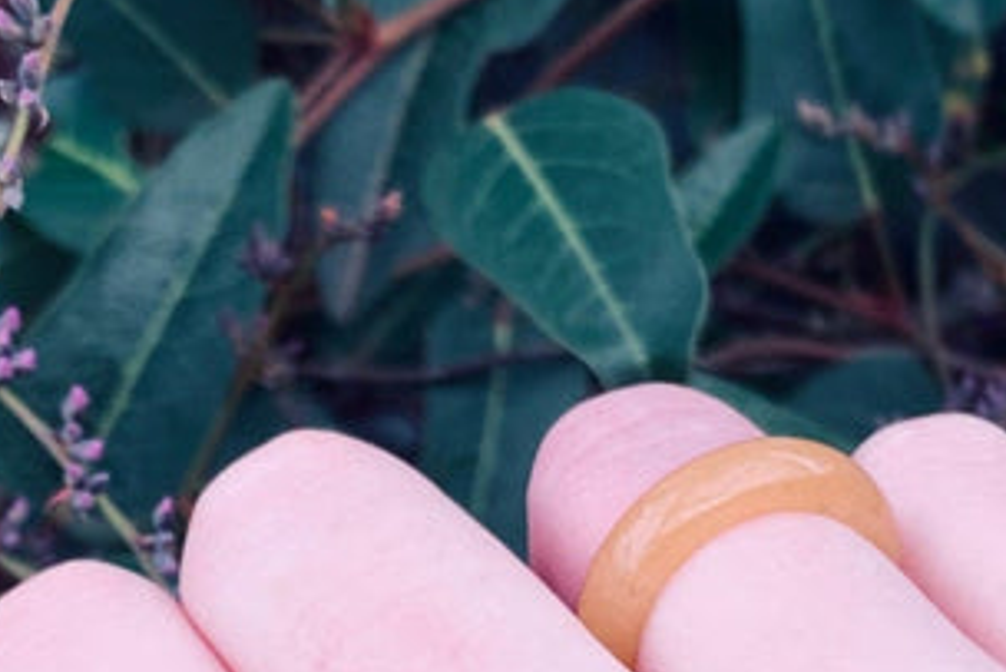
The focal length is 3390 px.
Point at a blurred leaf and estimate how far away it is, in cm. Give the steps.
Pixel: (160, 306)
Edges: (47, 491), (276, 84)
Apparent size = √((276 - 47)² + (491 - 84)²) = 467 px
True size ≈ 4.2 cm
Depth = focal length × true size / apparent size = 3390 × 4.2 / 467 = 30.5 cm
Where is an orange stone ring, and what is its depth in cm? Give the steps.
Pixel: (713, 514)
Edges: (584, 587), (855, 461)
Apparent size = √((855 - 584)² + (587 - 461)²) = 299 px
True size ≈ 2.2 cm
Depth = focal length × true size / apparent size = 3390 × 2.2 / 299 = 24.9 cm
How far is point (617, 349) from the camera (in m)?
0.29
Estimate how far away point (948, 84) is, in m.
0.36
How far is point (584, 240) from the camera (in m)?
0.30
